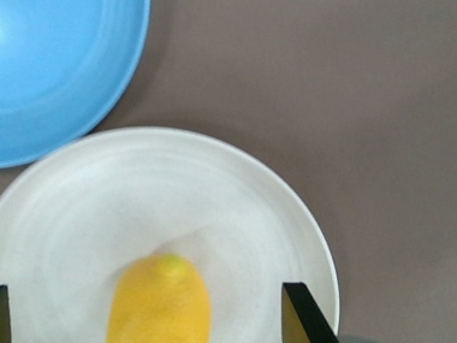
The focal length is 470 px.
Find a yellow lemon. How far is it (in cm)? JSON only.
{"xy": [160, 329], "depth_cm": 23.7}
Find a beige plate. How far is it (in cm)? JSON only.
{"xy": [78, 229], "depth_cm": 29.0}
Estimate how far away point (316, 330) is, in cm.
11.8
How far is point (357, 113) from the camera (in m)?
0.29
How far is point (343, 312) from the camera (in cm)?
30.8
